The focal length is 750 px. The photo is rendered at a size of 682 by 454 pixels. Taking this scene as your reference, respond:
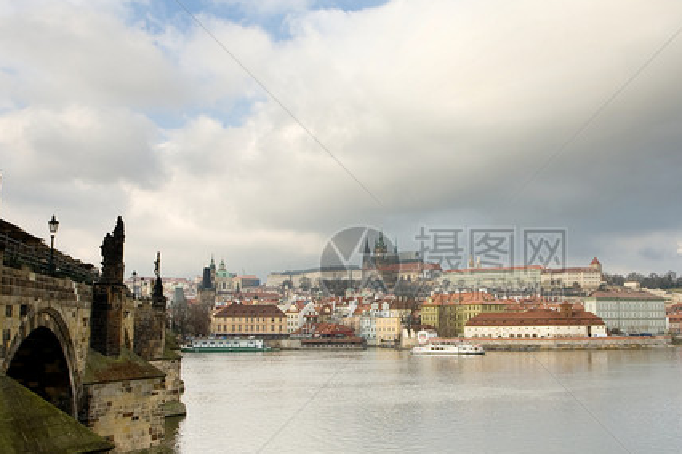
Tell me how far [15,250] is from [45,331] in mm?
2043

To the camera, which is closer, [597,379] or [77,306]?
[77,306]

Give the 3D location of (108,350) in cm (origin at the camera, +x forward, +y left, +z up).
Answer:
(2506, 728, -400)

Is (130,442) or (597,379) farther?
(597,379)

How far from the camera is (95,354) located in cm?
2462

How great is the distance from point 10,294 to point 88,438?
4440 mm

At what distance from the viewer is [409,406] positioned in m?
42.9

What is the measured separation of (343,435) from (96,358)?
12.1 m

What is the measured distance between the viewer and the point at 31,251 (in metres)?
21.0

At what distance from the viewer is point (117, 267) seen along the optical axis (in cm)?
2631

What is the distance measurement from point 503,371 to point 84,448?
65.8m

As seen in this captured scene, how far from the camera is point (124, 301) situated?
2615 cm

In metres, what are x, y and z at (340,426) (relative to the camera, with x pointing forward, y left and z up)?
(35.27, -0.05, -9.39)

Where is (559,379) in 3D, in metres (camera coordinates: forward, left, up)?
(60.69, -18.32, -12.82)

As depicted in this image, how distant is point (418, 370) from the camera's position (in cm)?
7666

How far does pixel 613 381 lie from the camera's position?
5750 cm

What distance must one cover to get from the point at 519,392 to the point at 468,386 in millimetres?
6759

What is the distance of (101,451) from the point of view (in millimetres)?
11272

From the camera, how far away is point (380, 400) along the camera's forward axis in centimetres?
4660

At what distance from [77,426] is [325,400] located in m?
36.3
